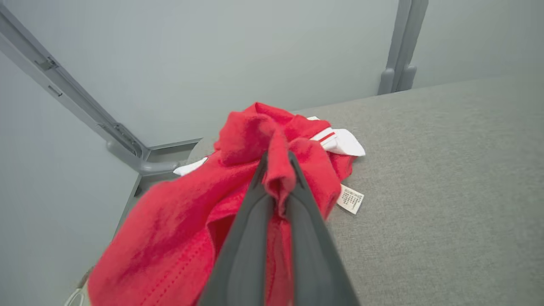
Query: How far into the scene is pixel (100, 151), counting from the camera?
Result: 647 millimetres
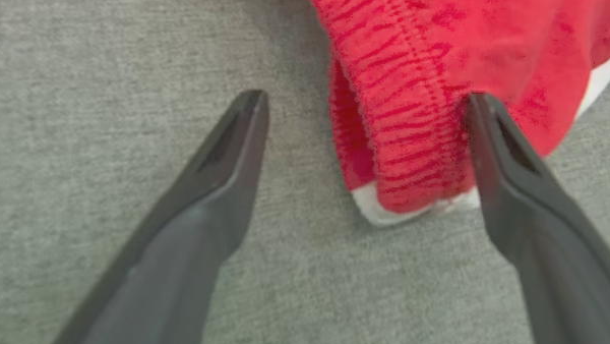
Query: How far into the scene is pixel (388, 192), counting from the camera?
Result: 109 millimetres
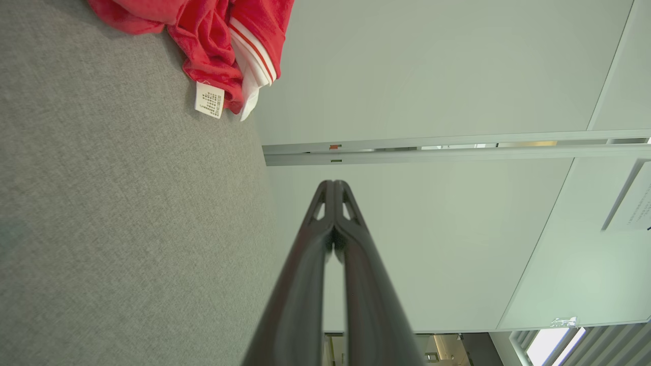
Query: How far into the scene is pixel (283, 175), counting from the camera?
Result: 831 millimetres
